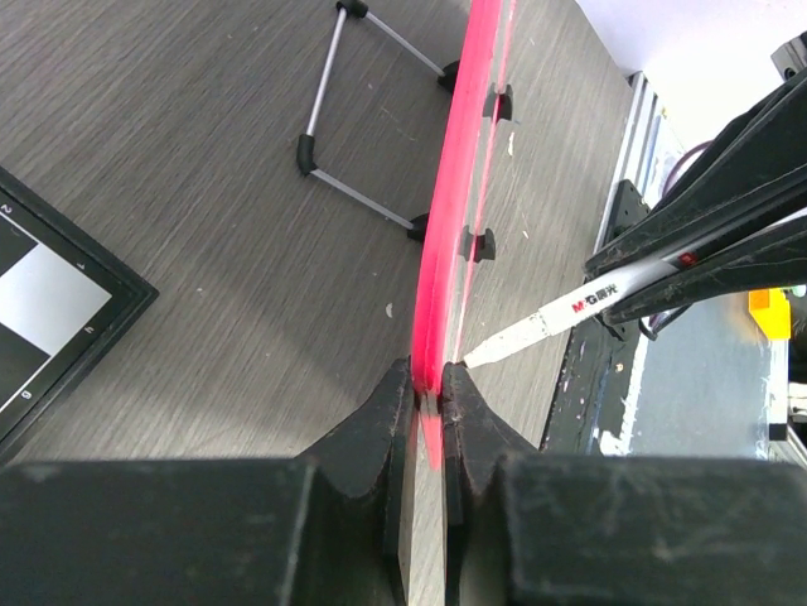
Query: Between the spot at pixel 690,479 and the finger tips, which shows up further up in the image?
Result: The finger tips.
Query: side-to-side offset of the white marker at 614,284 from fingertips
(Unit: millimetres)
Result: Right: 59 millimeters.
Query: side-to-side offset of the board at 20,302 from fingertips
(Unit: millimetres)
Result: Left: 172 millimeters.
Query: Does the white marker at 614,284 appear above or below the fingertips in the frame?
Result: Above.
